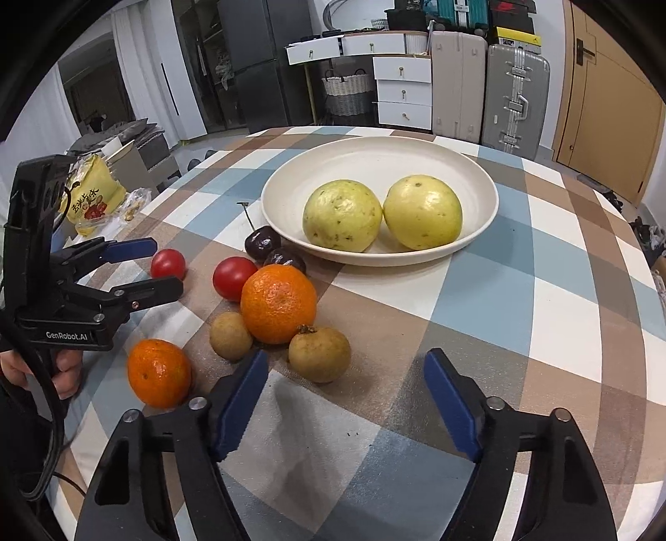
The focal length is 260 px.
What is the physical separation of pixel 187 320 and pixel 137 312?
0.081m

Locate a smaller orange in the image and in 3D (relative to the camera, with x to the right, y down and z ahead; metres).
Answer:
(159, 373), at (-0.111, 0.051, 0.117)

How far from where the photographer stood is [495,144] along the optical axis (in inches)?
49.71

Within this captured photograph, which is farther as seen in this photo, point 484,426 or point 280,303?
point 280,303

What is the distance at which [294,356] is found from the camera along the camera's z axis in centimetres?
12.9

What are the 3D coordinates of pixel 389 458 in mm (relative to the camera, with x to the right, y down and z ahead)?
(24, 90, 111)

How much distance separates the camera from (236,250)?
0.226 metres

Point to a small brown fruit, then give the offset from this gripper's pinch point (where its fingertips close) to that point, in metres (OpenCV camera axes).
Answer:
(319, 354), offset (-0.014, -0.003, -0.003)

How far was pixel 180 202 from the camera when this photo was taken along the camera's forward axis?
1.069ft

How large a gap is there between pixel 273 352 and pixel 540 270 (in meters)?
0.221

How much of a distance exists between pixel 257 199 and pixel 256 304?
0.195m

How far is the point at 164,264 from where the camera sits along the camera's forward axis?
190mm

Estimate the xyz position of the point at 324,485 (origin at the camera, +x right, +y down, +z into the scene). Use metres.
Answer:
(-0.011, 0.104, 0.105)

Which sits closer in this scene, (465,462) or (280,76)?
(465,462)

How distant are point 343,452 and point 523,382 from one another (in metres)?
0.116

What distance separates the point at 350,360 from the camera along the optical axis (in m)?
0.136

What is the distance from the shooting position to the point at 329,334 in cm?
13.2

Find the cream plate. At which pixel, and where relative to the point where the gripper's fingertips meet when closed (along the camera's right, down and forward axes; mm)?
(375, 154), offset (37, -207, 164)

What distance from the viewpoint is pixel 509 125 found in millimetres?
1101

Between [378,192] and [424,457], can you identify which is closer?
[424,457]
